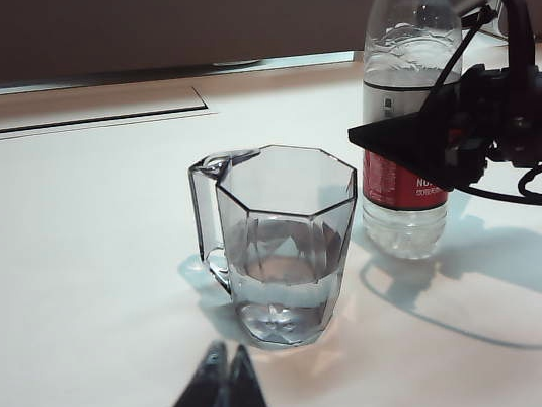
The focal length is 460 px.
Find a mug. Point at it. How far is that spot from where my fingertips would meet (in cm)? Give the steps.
Where the fingertips would meet: at (230, 362), depth ≈ 9.5 cm
Mug: at (283, 292), depth ≈ 26.0 cm
Ahead = object depth − fingertip depth = 26.0 − 9.5 = 16.5 cm
Right of the fingertips ≈ 1.4 cm
Down from the fingertips ≈ 2.7 cm
Total distance = √(ahead² + right² + down²) = √(16.5² + 1.4² + 2.7²) = 16.8 cm
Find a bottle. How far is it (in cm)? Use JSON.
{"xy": [413, 35], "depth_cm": 28.5}
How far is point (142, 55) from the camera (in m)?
0.668
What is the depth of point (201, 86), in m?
0.687
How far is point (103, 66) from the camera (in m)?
0.657
